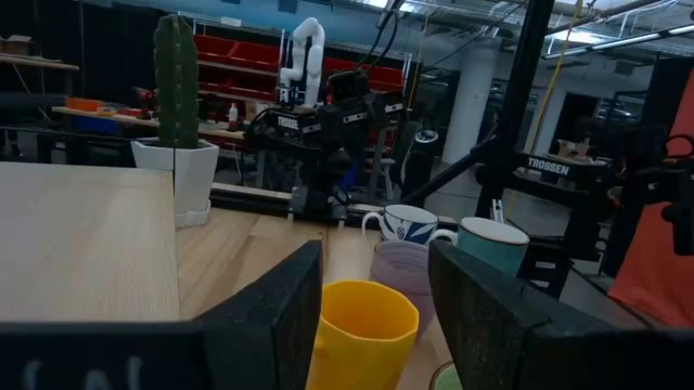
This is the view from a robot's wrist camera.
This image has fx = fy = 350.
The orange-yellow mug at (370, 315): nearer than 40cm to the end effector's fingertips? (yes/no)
Yes.
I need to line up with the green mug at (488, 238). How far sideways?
Should be 16.9cm right.
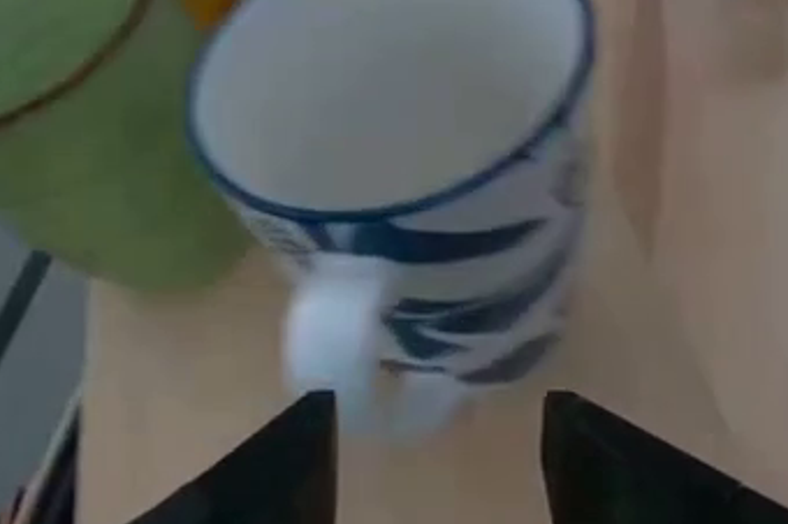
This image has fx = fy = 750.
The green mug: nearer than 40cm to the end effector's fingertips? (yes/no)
Yes.
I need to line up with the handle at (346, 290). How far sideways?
Should be 1.7cm left.
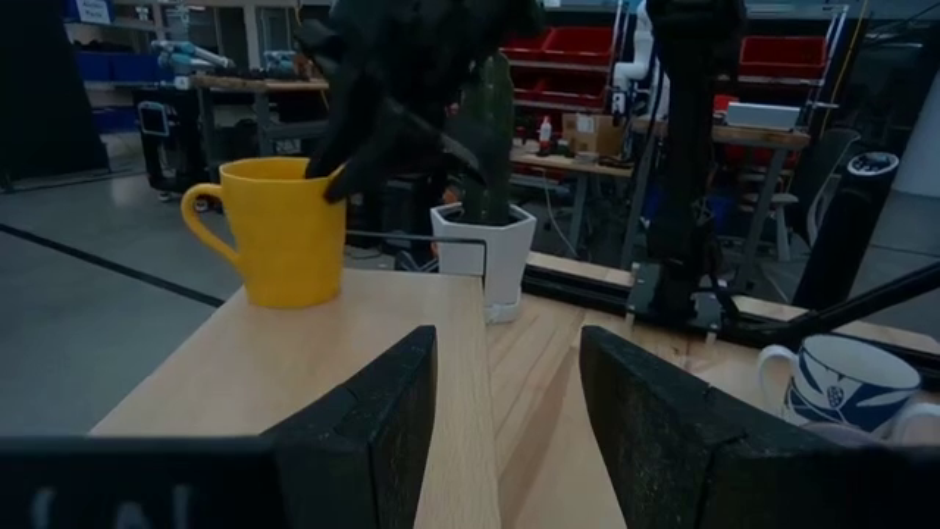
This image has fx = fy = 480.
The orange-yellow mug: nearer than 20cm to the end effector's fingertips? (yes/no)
No.
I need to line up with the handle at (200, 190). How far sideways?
Should be 20.4cm left.
